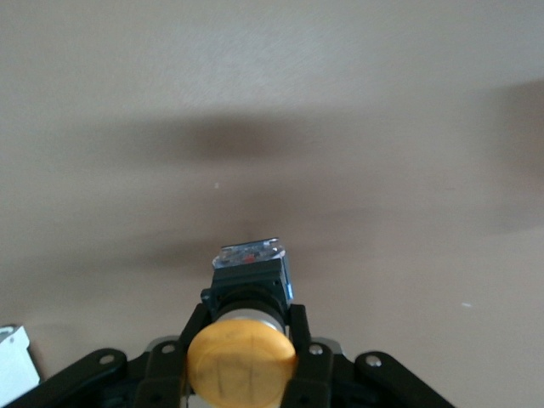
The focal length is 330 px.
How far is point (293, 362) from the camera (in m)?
0.110
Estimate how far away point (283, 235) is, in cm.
24.0
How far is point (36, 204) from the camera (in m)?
0.219
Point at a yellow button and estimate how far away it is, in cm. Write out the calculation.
Pixel: (240, 360)
Opposite edges: (187, 363), (294, 363)
Size in the image = 294 − 187 = 107 px
Real size ≈ 3.6 cm
Depth = focal length × real size ÷ size in the image = 330 × 3.6 ÷ 107 = 11.1 cm
